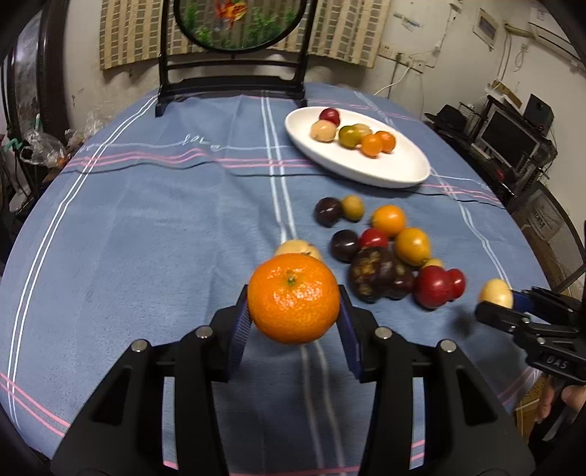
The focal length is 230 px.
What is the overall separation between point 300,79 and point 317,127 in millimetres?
248

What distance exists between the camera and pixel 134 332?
12.9 centimetres

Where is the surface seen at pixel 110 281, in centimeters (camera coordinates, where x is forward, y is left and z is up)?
(14.9, 16.3, -4.4)

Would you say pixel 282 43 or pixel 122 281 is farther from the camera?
pixel 282 43

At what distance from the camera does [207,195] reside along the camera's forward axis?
0.735 ft

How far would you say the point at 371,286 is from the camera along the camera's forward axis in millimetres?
166

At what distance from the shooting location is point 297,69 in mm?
457

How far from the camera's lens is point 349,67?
0.952 metres

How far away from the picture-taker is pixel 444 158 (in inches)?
16.58

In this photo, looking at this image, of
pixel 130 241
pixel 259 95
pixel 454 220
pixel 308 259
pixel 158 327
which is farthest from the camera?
pixel 259 95

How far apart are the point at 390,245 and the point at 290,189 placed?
13.1 centimetres

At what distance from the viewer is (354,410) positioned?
0.116 meters

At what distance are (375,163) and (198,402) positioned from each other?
0.372 m

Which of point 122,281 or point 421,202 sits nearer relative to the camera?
point 122,281

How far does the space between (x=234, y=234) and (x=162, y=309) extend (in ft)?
0.307

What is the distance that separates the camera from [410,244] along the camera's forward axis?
0.201 m

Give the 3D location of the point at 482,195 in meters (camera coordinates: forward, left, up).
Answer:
(0.351, -0.408, 0.079)

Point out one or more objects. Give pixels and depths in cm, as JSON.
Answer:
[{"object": "orange mandarin", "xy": [293, 298], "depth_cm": 9.4}, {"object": "round fish panel", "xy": [234, 84], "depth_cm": 44.8}]
